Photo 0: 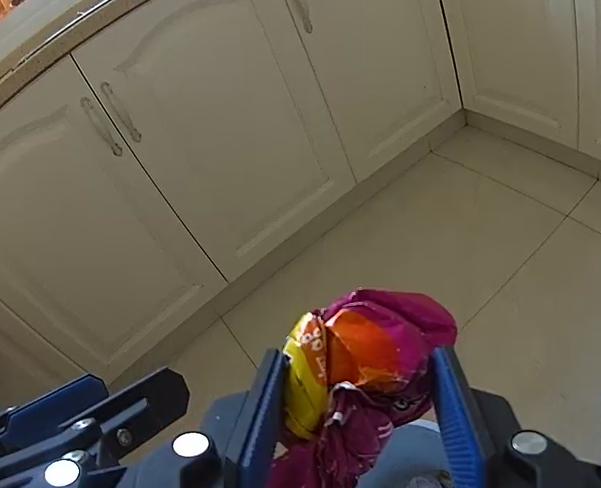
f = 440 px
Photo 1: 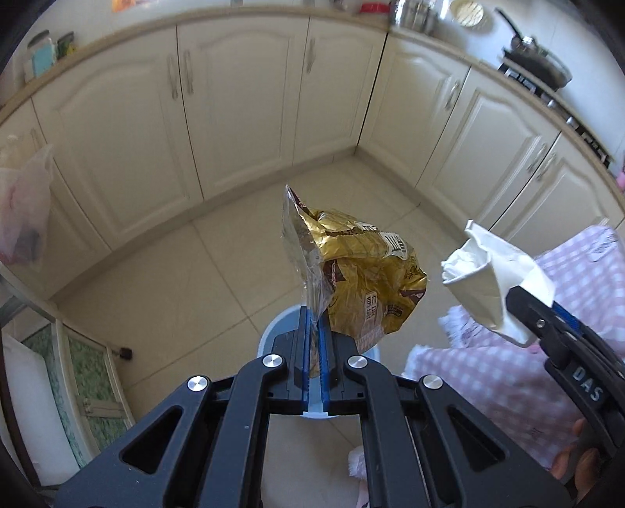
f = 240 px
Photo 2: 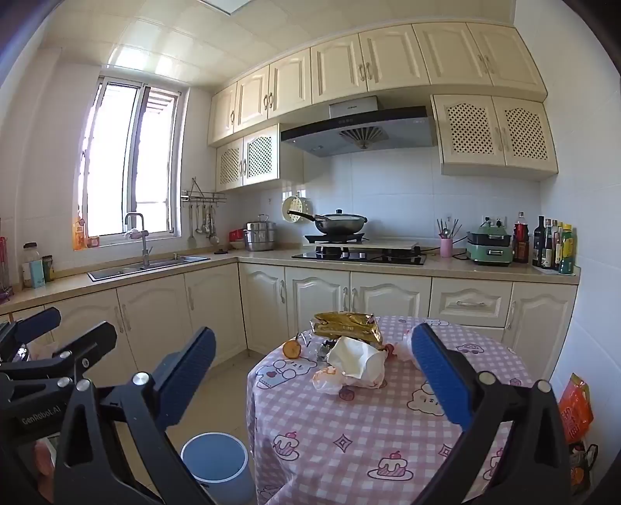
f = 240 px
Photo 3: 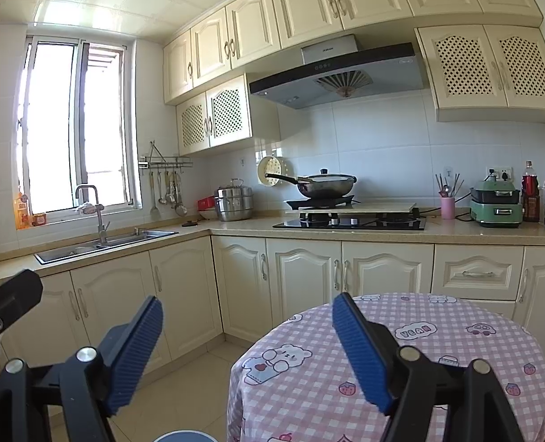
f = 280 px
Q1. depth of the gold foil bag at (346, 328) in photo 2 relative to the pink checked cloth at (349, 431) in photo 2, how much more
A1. The gap is 0.165 meters.

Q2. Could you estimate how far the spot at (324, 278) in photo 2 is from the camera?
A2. Its depth is about 1.267 meters.

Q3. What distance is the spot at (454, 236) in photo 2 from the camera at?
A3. It's 1.348 meters away.

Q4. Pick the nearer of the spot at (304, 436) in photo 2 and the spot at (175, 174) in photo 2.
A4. The spot at (304, 436) in photo 2.

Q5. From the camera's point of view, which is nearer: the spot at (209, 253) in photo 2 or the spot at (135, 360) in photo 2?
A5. I'd say the spot at (135, 360) in photo 2.

